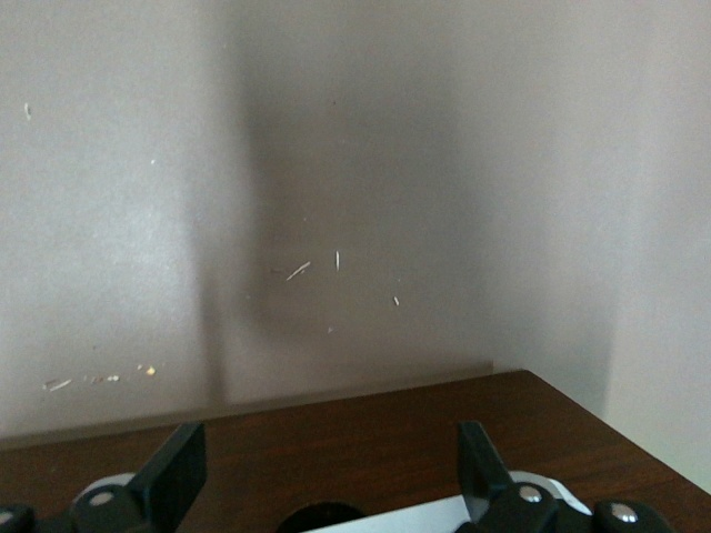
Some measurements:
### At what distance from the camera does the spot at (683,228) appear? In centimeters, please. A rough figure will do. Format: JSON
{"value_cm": 32}

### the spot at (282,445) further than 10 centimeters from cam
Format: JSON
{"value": true}

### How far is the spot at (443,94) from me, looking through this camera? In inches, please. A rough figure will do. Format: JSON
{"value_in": 10}

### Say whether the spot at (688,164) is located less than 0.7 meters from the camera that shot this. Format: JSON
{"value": true}

